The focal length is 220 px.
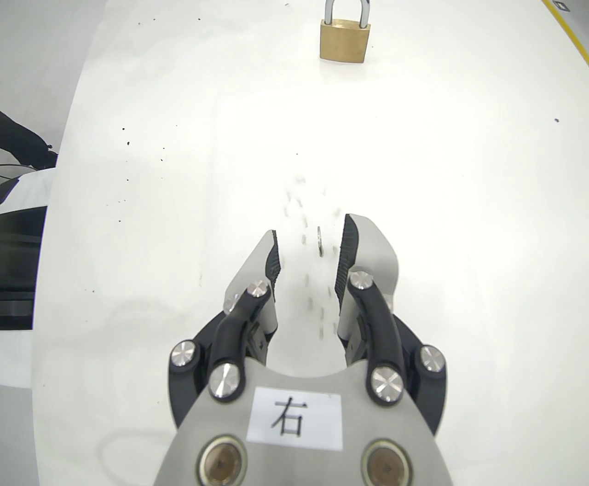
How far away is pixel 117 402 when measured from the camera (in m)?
0.147

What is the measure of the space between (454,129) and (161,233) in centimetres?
26.4

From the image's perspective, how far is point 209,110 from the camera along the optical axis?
208mm

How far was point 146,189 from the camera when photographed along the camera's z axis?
0.629 feet

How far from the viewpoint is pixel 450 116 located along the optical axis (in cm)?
18.9

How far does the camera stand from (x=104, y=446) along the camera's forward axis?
0.139 metres

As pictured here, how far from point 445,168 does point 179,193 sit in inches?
8.76

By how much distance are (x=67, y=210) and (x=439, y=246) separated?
1.096 ft

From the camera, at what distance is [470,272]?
0.155 meters

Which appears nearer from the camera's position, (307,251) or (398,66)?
(307,251)

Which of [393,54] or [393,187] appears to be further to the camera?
[393,54]

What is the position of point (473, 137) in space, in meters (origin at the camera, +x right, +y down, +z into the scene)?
(0.148, -0.079, 0.183)

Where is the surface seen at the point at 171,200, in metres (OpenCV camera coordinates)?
(-0.110, -0.026, 0.186)

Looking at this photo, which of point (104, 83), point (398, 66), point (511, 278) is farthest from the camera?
point (104, 83)

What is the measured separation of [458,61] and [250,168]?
228mm

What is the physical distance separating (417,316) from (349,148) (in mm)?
137

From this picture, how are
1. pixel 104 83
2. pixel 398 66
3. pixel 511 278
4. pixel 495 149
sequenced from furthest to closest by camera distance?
pixel 104 83 → pixel 398 66 → pixel 495 149 → pixel 511 278

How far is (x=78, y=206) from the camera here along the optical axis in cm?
19.6

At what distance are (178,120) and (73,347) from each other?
0.222 m

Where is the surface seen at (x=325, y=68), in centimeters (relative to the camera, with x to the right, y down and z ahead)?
(2.4, -15.9, 21.1)

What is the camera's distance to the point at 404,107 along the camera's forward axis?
7.60 inches

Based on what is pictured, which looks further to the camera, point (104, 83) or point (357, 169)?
point (104, 83)

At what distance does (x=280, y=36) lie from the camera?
0.229 meters
